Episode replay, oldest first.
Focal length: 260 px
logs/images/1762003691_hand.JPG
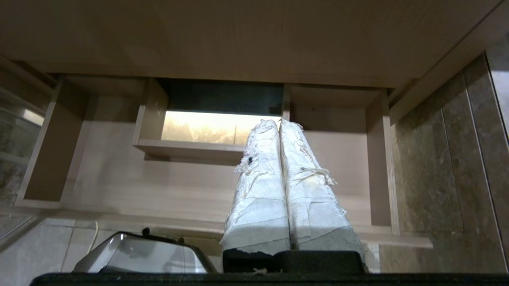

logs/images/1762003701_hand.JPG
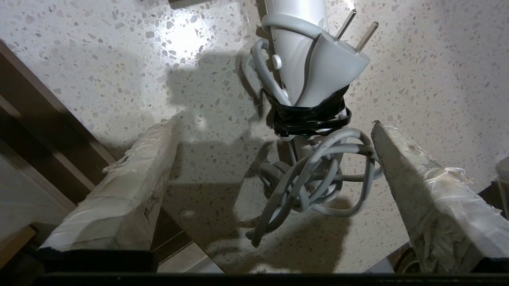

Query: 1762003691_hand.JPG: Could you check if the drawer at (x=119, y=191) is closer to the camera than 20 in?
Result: Nope
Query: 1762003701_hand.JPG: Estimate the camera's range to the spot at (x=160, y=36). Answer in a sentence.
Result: From where the picture was taken, the spot at (x=160, y=36) is about 6.5 in away.
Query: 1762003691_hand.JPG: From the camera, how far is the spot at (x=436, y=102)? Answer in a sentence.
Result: From where the picture was taken, the spot at (x=436, y=102) is about 24.9 in away.
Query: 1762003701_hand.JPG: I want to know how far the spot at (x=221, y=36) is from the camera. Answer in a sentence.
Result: Measured from the camera, the spot at (x=221, y=36) is 6.9 in away.
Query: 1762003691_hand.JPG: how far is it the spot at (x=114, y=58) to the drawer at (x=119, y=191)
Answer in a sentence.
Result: distance from the spot at (x=114, y=58) to the drawer at (x=119, y=191) is roughly 14.7 in
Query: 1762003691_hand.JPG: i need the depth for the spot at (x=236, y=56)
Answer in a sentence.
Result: Looking through the camera, the spot at (x=236, y=56) is about 21.6 in away.
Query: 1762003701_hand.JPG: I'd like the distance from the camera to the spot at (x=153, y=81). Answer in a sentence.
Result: The distance from the camera to the spot at (x=153, y=81) comes out to 6.8 in.
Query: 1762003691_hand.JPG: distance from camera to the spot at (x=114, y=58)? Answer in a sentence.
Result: Relative to the camera, the spot at (x=114, y=58) sits at a depth of 22.7 in.
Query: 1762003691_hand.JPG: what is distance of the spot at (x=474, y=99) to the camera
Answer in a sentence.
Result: The distance from the camera to the spot at (x=474, y=99) is 20.5 in.
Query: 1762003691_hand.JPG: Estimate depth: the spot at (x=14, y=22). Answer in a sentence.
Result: Looking through the camera, the spot at (x=14, y=22) is about 19.1 in away.
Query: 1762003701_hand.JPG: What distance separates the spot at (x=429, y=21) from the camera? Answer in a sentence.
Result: Measured from the camera, the spot at (x=429, y=21) is 8.4 in away.
